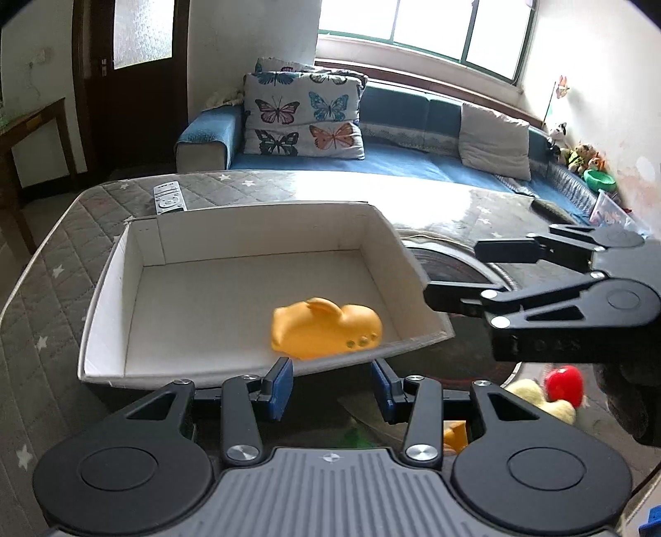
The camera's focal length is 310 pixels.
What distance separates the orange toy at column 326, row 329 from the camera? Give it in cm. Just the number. 24.2
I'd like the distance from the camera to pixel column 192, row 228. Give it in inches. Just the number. 11.8
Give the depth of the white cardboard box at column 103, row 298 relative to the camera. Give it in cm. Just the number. 20.3
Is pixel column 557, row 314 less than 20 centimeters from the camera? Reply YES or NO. YES
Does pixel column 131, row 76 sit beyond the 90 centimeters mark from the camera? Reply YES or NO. YES
